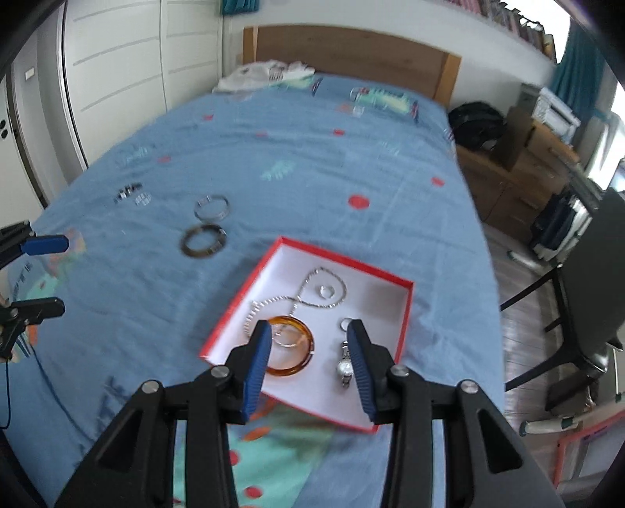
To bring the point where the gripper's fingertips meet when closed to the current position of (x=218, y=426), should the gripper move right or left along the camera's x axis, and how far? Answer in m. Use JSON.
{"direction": "left", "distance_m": 0.026}

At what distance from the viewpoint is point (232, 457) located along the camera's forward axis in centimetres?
18.6

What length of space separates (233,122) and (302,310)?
75.2 cm

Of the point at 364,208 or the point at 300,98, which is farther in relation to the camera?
the point at 300,98

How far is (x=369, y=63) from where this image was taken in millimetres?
1123

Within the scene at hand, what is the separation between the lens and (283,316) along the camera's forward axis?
0.958ft

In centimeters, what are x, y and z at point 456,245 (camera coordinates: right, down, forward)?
(29.8, -3.6, 41.9)

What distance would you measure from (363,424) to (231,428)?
5.81 inches

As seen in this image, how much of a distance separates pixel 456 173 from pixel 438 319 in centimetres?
65.8

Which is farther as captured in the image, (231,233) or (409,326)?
(231,233)

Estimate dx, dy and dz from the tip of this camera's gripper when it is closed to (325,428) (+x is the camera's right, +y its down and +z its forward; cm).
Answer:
(1.7, 14.2, 8.5)

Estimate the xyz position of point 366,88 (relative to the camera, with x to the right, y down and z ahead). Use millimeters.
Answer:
(311, -953, 1028)

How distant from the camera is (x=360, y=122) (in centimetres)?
81.5

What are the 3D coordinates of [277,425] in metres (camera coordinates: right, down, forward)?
(-0.034, 0.176, 0.216)

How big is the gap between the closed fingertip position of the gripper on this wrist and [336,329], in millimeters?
179

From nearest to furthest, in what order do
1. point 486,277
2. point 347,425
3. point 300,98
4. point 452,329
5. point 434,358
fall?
1. point 347,425
2. point 434,358
3. point 452,329
4. point 486,277
5. point 300,98

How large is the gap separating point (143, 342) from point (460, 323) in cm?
45.9

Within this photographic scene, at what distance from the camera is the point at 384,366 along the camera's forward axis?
80 millimetres

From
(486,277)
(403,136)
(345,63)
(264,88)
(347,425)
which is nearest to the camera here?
(347,425)

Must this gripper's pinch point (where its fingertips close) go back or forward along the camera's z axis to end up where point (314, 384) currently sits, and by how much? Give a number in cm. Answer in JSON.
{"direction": "forward", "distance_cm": 12.3}

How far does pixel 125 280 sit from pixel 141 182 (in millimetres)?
317

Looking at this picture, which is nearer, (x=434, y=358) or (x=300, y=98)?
(x=434, y=358)

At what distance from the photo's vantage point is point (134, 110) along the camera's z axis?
935 mm

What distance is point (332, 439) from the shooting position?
206 millimetres

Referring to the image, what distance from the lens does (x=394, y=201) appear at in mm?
487

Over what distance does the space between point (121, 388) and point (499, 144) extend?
205.4 cm
